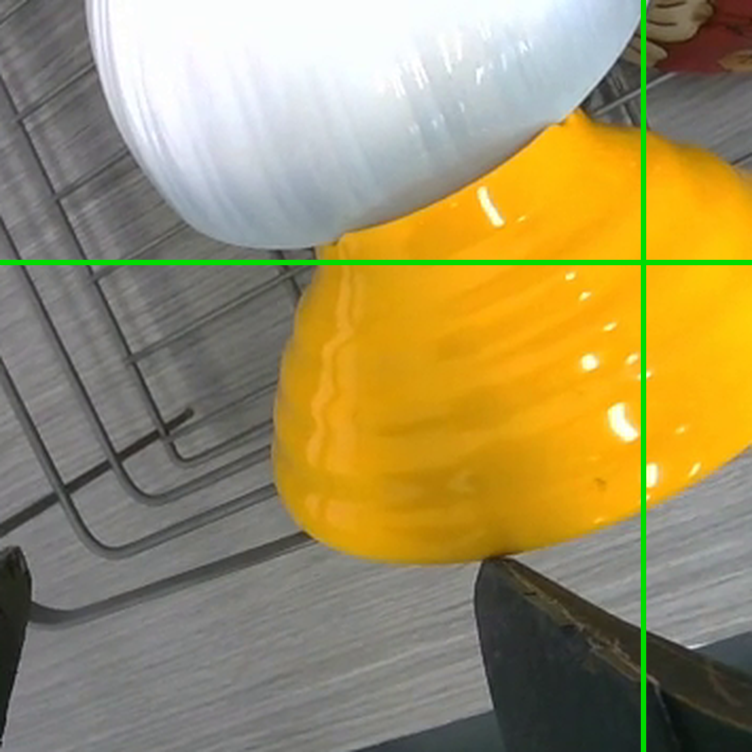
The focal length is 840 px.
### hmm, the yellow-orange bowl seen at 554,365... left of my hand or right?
right

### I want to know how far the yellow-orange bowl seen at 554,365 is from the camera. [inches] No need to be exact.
about 5 inches

